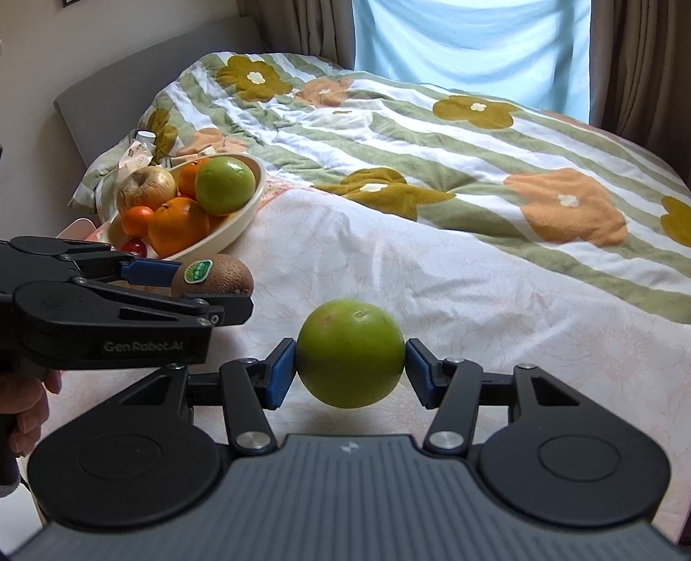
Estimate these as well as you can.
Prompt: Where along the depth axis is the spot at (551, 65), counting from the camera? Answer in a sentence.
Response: It's about 911 millimeters away.

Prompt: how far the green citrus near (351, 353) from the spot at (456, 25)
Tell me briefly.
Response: Just about 1491 millimeters.

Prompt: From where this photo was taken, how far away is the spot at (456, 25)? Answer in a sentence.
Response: It's roughly 1014 millimeters from the lens.

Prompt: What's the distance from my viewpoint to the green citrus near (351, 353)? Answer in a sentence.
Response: Its depth is about 120 millimeters.

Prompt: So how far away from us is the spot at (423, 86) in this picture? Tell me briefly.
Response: Roughly 991 millimeters from the viewpoint.

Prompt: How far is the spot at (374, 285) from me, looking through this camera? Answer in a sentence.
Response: It's about 237 millimeters away.

